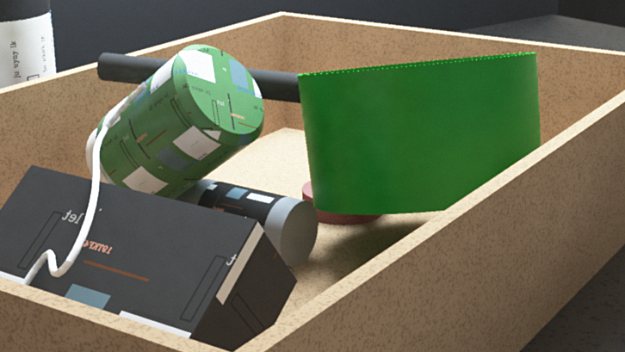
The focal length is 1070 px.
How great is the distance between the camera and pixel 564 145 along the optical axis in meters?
0.661

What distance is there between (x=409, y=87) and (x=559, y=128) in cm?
29.6

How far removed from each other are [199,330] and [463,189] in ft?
0.756

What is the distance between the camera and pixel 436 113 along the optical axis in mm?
687

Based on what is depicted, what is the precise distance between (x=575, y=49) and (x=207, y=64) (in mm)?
347

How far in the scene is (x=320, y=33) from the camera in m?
1.048

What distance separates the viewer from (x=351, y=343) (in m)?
0.471

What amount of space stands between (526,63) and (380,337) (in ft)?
0.960

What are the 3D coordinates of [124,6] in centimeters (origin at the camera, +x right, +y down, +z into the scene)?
(-21.7, -19.5, 123.7)

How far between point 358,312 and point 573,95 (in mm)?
511

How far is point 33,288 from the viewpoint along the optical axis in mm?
467

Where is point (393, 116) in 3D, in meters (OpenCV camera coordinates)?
(0.052, -0.038, 0.691)

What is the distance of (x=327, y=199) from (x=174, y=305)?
0.210 metres

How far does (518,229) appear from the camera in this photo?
2.034 feet

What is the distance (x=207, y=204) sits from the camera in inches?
30.82

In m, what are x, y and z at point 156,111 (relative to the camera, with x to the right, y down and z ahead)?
(-0.105, -0.043, 0.719)

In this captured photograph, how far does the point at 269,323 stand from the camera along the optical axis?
59.3 cm

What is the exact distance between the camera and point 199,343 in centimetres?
41.8
